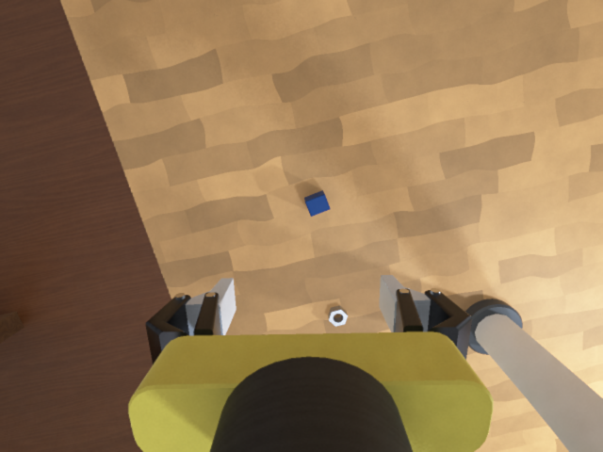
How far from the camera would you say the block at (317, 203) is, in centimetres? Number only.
40.5
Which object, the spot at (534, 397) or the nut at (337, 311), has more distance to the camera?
nut at (337, 311)
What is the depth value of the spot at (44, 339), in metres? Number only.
1.309
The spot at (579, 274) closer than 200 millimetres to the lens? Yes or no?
no
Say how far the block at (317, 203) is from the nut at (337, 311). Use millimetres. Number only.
175
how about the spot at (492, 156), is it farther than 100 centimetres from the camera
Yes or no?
no
